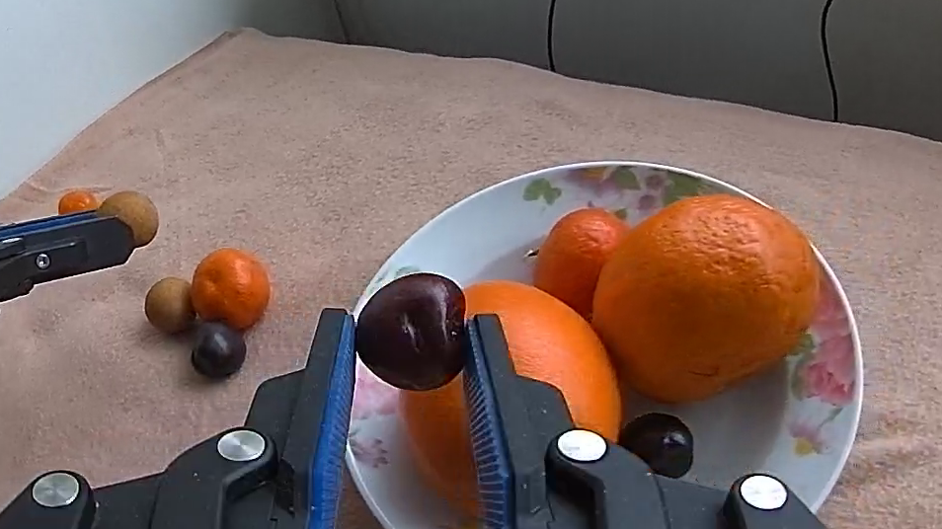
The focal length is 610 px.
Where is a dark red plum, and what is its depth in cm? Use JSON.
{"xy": [411, 331], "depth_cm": 11.4}
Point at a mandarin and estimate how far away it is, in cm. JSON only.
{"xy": [231, 286], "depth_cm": 25.6}
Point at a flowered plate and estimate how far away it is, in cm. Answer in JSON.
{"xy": [828, 447], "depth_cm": 13.2}
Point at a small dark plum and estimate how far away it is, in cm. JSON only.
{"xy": [658, 442], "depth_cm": 15.5}
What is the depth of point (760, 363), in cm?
14.7
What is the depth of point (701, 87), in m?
0.442
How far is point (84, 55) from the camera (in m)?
0.435
